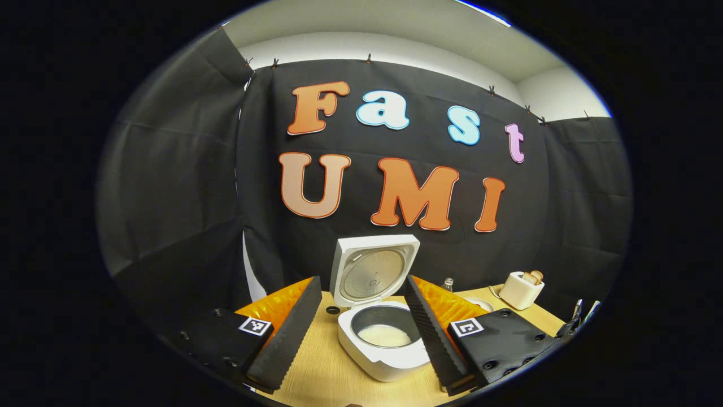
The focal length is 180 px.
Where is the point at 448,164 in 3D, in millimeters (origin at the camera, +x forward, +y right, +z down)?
(705, 379, -204)

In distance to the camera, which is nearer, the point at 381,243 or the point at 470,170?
the point at 381,243

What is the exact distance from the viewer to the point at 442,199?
721 millimetres

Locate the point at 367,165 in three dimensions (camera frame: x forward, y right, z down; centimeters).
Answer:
(71.7, 2.7, -18.5)

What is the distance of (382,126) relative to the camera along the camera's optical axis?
0.695 meters

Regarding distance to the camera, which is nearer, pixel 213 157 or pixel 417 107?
pixel 213 157

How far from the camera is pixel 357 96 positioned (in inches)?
26.63

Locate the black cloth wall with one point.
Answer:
(169, 169)

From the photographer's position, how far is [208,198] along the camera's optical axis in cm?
52.4

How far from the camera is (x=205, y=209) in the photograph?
19.86 inches

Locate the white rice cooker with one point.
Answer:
(384, 351)

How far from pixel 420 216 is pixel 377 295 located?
41.5 cm

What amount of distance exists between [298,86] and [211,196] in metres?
0.706

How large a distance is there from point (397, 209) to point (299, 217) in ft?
1.437

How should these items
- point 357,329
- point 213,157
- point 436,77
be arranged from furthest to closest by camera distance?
point 436,77, point 213,157, point 357,329

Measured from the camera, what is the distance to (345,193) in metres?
0.743

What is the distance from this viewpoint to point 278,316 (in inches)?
3.09

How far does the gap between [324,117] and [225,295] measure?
1038mm

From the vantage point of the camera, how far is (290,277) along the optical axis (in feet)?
2.892
